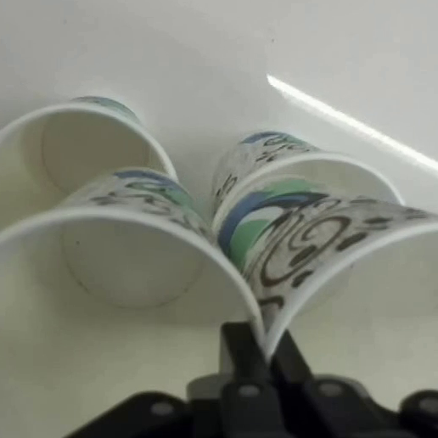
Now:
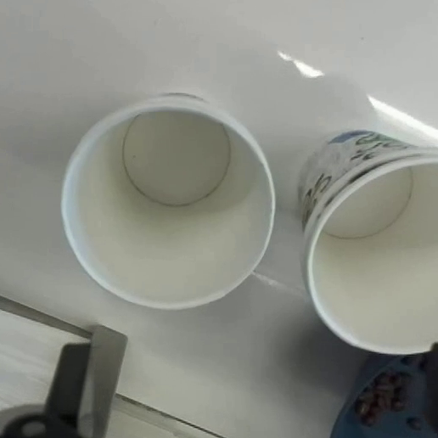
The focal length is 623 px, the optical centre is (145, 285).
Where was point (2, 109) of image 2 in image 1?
out of view
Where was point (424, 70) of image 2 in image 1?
[332, 72]
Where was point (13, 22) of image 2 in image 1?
out of view
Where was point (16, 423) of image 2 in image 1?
on the gripper
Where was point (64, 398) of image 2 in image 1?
on the gripper
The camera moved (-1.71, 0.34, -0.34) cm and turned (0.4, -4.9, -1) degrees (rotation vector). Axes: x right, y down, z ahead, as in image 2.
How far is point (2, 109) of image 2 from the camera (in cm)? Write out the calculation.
Same point in image 1: out of view, so can't triangulate
Depth ~ 36.4 cm
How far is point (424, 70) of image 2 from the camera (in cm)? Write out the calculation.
Same point in image 1: (332, 72)
Lens distortion: small
Without the rotation = (332, 72) rotated by (-0.4, 4.9, 1) degrees = (395, 74)
Shift in x = 395 - 424 = -29 px
Pixels from centre = 395 - 145 = 250 px
Depth = (focal length * move right - pixels from centre * move ahead) / shift = (623 * (-1.71) - 250 * (-0.34)) / (-29) = (-1065.33 - (-85)) / (-29) = -980.33 / (-29) = 33.8 cm
